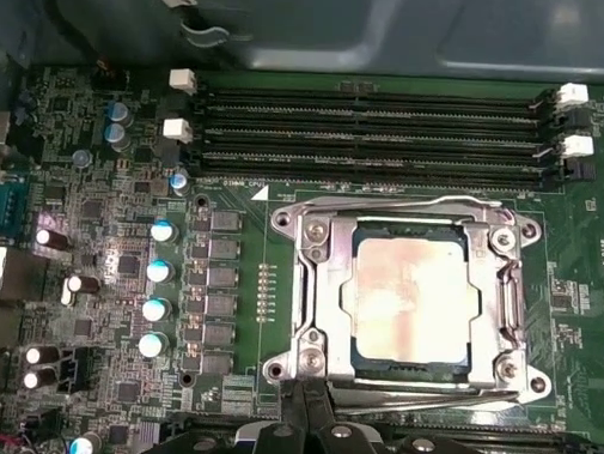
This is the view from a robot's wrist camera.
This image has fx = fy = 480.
Pixel column 489, row 403 is at a depth of 172 millimeters.
Seen from the camera, pixel column 599, row 183 lies at a depth of 192 millimeters.
Seen from the camera, pixel column 502, row 102 lies at a depth of 193 millimeters.
